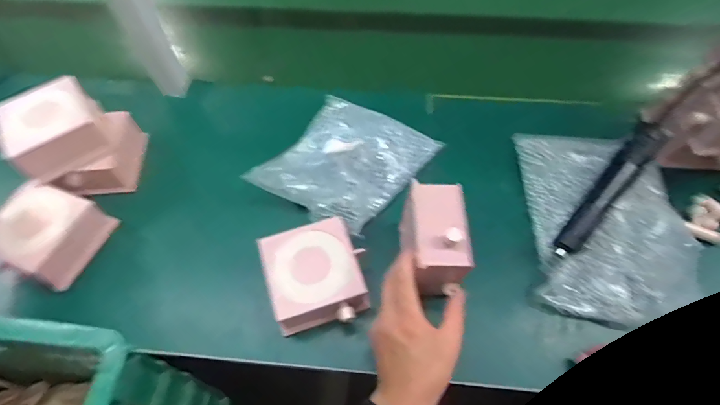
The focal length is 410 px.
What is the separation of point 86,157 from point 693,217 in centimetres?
80.3

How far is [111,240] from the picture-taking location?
0.565 meters

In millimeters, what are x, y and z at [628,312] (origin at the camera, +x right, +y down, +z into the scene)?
(317, 130, 483)

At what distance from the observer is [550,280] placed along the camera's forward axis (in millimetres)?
506

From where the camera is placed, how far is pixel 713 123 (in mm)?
489

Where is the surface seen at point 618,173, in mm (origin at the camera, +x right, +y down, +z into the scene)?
(327, -36, 518)

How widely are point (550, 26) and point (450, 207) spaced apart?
0.543 m

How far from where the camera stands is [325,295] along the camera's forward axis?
1.491 ft

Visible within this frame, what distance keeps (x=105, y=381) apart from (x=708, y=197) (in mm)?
710

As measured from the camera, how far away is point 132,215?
0.577 m

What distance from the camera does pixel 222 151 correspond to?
61.8cm

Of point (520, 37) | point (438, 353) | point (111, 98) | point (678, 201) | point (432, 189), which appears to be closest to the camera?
point (438, 353)

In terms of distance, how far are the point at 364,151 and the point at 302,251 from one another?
166mm

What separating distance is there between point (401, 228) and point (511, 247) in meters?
0.154

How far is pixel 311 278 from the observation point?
1.527ft

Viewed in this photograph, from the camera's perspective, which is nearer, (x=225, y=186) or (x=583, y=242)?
(x=583, y=242)

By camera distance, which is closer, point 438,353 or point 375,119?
point 438,353

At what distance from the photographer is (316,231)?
48.6 cm

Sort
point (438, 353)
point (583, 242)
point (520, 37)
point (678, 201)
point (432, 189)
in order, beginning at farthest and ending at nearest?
1. point (520, 37)
2. point (678, 201)
3. point (583, 242)
4. point (432, 189)
5. point (438, 353)

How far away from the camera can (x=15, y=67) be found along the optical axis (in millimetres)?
727

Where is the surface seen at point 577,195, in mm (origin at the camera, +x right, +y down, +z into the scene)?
(285, -9, 536)

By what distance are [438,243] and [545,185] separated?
0.227 meters

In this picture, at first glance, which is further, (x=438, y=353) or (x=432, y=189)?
(x=432, y=189)
